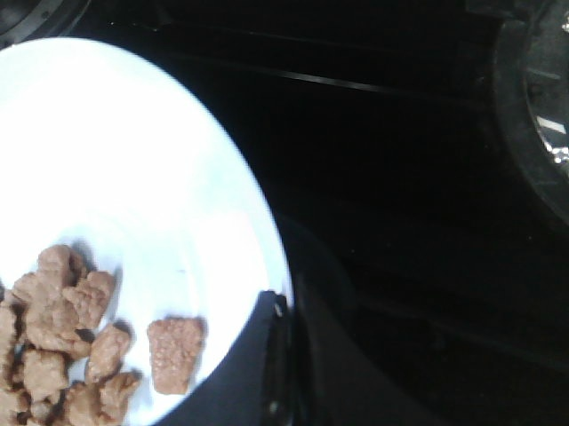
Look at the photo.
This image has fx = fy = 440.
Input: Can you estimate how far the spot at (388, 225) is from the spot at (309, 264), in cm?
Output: 4.1 centimeters
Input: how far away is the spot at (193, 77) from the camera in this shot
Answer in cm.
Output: 25.1 centimeters
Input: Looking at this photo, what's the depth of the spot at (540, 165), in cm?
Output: 18.4 centimeters
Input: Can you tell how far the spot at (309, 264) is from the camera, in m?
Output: 0.205 meters
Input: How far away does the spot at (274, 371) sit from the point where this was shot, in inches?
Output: 3.0 inches
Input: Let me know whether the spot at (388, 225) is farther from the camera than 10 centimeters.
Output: Yep
